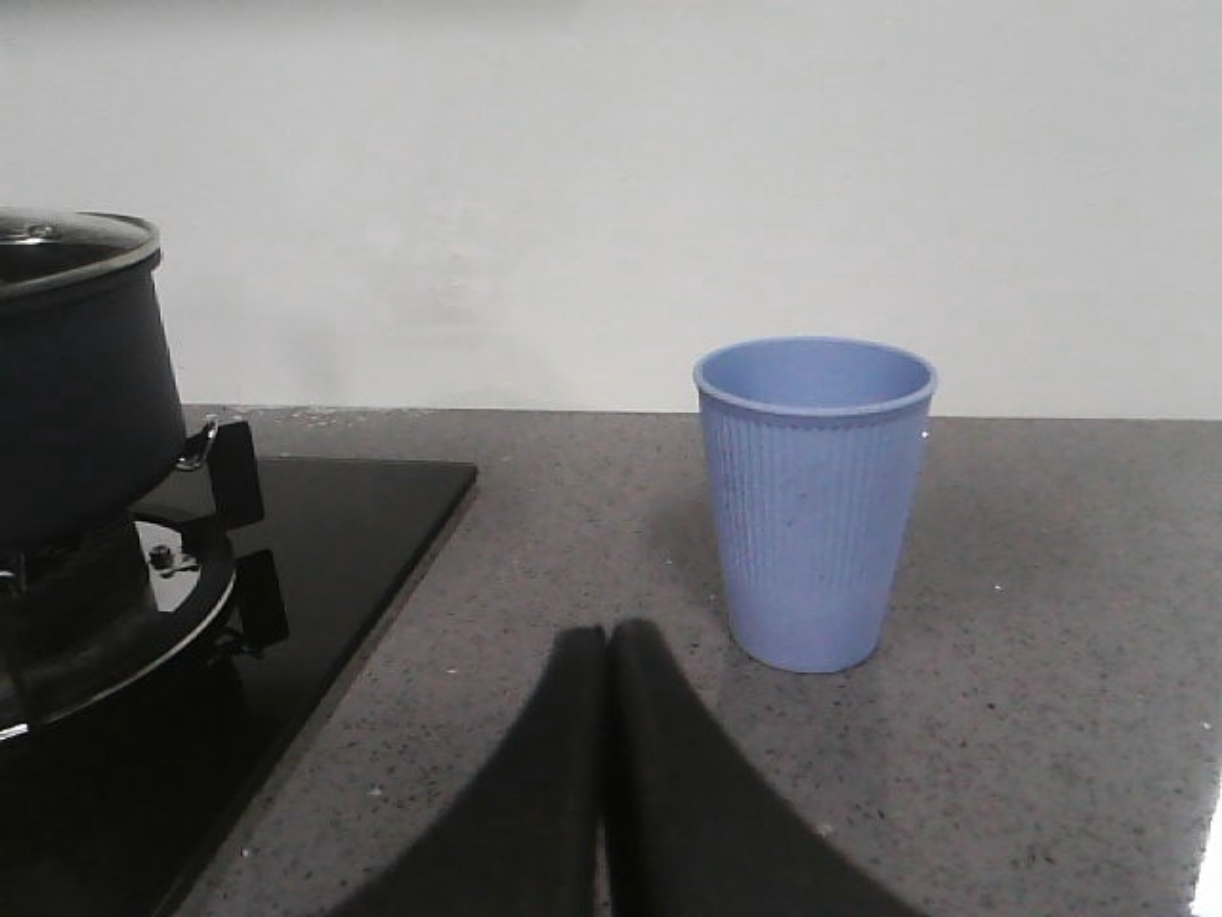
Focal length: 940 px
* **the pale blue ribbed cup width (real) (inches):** 2.6
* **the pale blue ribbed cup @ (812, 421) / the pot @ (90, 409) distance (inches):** 9.3
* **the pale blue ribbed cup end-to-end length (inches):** 4.8
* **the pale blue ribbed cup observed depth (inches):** 11.2
